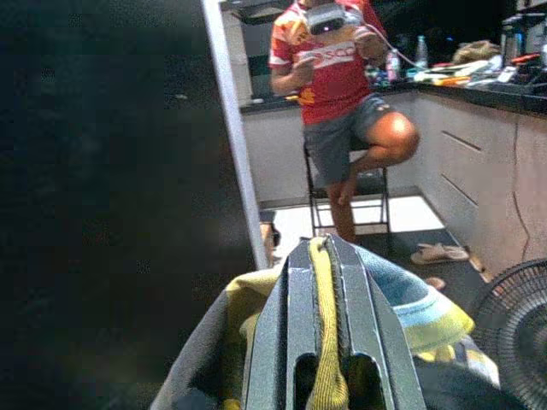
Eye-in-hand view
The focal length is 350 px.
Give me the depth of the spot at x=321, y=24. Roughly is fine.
Around 1335 mm.
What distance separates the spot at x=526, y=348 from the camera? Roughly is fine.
Its depth is about 641 mm.
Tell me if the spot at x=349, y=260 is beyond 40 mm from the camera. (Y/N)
Y
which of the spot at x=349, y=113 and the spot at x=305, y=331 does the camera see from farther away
The spot at x=349, y=113 is deeper.
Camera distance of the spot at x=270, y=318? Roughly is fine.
77 mm.
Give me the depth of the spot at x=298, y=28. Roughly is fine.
It's about 1394 mm away.
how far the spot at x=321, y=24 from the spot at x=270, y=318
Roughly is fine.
approx 1459 mm
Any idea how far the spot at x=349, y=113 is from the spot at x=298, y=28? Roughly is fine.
I'd say 393 mm.
